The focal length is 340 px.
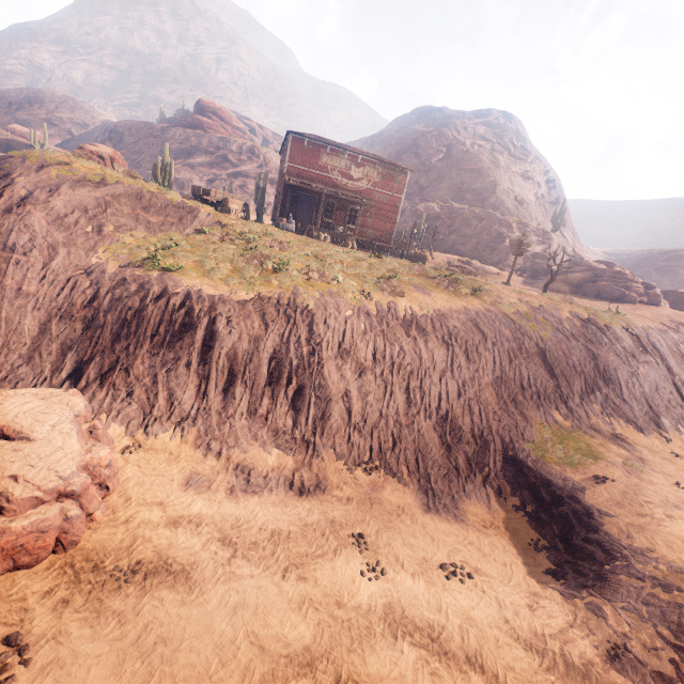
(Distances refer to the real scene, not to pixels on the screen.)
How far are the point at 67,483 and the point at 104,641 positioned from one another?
10.0 ft

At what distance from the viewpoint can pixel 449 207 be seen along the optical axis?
1775 inches

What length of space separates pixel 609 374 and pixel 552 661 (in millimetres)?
13568

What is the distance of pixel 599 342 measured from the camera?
57.2 feet

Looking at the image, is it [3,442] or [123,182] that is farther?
[123,182]

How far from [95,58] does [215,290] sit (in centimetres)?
10307

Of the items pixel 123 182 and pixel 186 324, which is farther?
pixel 123 182

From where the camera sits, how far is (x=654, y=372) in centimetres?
1741

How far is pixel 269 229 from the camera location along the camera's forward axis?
71.9ft

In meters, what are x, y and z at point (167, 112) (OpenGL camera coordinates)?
(-38.74, 50.82, -75.81)

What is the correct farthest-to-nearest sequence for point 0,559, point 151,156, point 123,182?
point 151,156 > point 123,182 > point 0,559

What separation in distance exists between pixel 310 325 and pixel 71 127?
77566 mm

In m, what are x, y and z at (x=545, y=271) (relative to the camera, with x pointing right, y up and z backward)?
(23.44, 8.06, -39.38)

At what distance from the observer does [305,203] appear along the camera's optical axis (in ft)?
113

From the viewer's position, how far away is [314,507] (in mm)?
9836

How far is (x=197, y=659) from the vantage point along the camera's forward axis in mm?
5852

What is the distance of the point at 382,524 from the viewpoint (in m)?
9.77

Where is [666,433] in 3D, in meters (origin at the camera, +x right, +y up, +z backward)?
(14.13, -3.98, -14.90)

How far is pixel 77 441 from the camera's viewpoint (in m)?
7.98

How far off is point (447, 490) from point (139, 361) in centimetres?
1154

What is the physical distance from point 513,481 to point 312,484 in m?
7.21

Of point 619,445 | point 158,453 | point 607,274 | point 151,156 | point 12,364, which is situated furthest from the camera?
point 151,156
